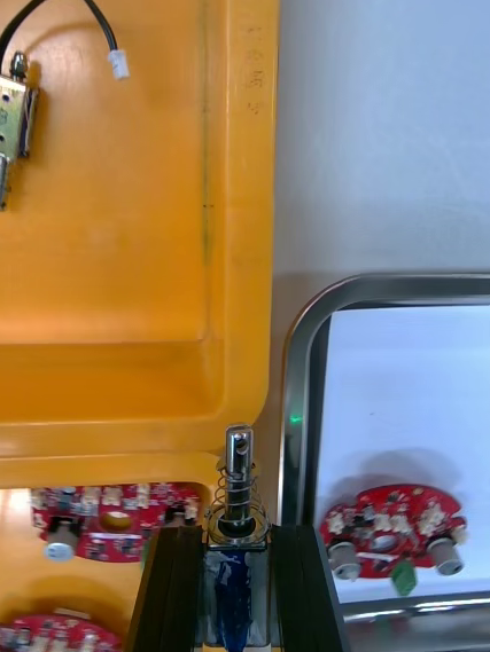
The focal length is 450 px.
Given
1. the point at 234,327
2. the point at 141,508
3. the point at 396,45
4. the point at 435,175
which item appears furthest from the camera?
the point at 141,508

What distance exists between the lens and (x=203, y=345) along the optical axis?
0.224 metres

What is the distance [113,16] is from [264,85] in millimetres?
89

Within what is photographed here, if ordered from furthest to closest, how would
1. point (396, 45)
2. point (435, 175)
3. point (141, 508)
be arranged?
point (141, 508), point (435, 175), point (396, 45)

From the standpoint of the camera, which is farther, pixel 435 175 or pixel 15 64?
pixel 435 175

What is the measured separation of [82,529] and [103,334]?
0.117 meters

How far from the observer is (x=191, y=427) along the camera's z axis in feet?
0.560

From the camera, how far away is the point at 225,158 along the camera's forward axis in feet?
0.461

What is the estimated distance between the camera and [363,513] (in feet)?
0.848

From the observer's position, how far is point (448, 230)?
0.223m

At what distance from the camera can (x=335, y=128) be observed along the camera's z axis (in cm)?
20.2

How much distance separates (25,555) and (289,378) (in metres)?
0.195

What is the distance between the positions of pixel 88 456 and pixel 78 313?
76 mm

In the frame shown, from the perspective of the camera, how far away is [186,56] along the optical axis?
7.30 inches

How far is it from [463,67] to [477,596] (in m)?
0.328

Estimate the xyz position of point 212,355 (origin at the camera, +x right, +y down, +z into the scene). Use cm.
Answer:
(-1.4, 1.3, 19.7)

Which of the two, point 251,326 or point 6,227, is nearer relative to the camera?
point 251,326

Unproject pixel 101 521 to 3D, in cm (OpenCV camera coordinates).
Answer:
(-8.2, 11.2, 25.3)

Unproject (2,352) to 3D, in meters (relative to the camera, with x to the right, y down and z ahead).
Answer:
(-0.117, 0.013, 0.216)

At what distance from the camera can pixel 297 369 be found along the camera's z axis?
20.8 centimetres

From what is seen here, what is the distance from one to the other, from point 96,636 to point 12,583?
6.1 cm

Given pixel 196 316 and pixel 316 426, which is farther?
pixel 316 426

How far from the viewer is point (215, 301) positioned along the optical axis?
7.69 inches
